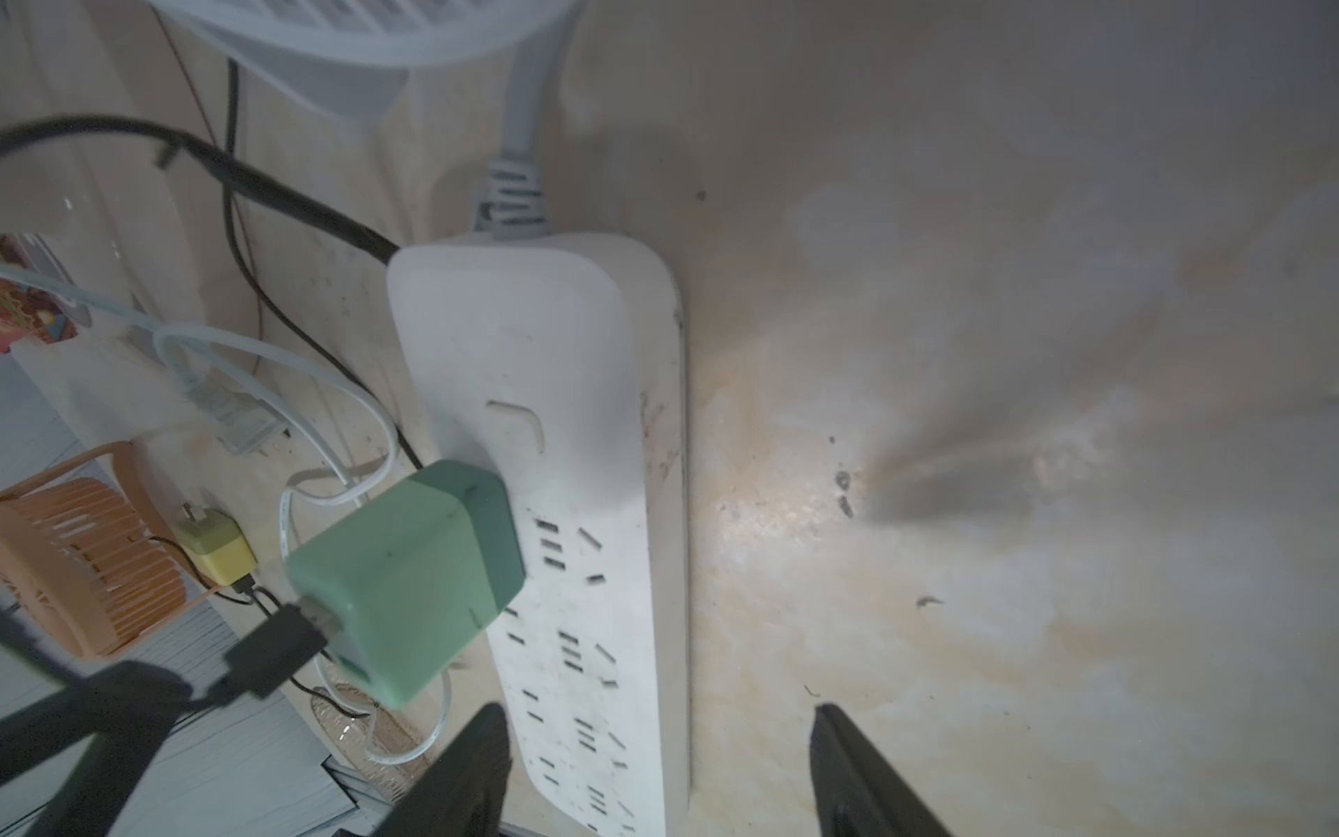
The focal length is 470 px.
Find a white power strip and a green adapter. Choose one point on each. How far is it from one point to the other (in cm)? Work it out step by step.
White power strip: at (541, 329), depth ≈ 9.6 cm
Green adapter: at (415, 570), depth ≈ 10.6 cm
Offset in the image plane ≈ 5.8 cm
Depth offset = 10.6 - 9.6 = 1.0 cm
Straight-line distance = √(offset in the image plane² + depth offset²) = √(5.8² + 1.0²) = 5.9 cm
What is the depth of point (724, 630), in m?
0.156
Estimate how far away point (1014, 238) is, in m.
0.079
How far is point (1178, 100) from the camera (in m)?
0.064
